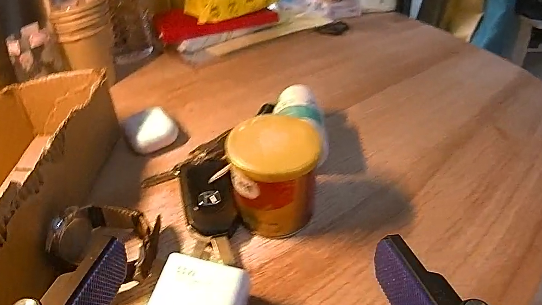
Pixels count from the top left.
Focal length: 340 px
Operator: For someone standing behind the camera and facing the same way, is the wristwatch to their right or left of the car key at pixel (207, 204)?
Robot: left
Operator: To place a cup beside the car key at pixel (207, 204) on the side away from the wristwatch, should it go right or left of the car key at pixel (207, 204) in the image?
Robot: right
